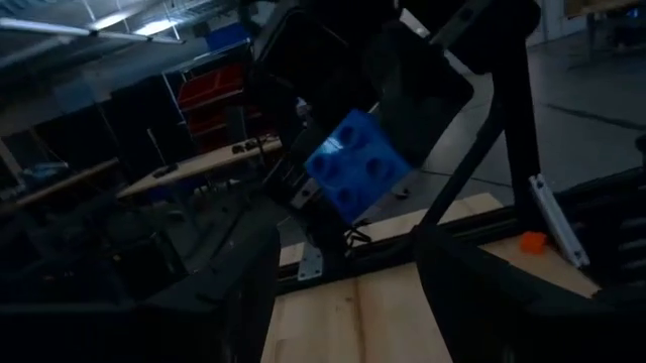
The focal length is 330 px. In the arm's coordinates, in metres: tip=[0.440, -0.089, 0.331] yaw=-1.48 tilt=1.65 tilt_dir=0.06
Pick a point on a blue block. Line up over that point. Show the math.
Blue block: at (355, 165)
Spot straight below the gripper: below the image
Gap right in the image ≈ 0.008 m
Gap up in the image ≈ 0.019 m
Image right, in the arm's axes = (cos(yaw), sin(yaw)) = (cos(-1.48), sin(-1.48)) = (0.091, -0.996)
Image up, in the arm's axes = (-sin(yaw), cos(yaw)) = (0.996, 0.091)
Move = gap right * image right + gap up * image up = 0.008 * (0.091, -0.996) + 0.019 * (0.996, 0.091) = (0.020, -0.006) m
Goal = tip + move = (0.440, -0.089) + (0.020, -0.006) = (0.460, -0.095) m
Distance to move = sqrt(0.020^2 + (-0.006)^2) = 0.021 m
Lined up already (within 0.02 m)? 0.021 >= 0.02, so no
